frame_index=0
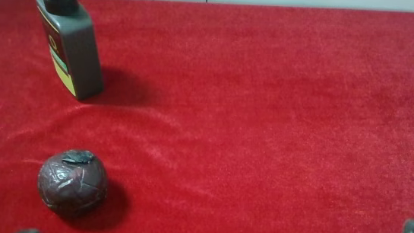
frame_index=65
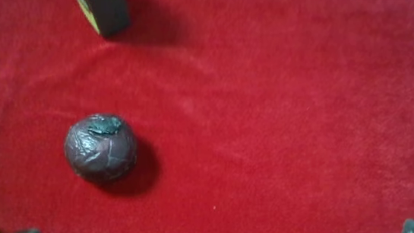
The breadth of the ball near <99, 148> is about 57 mm.
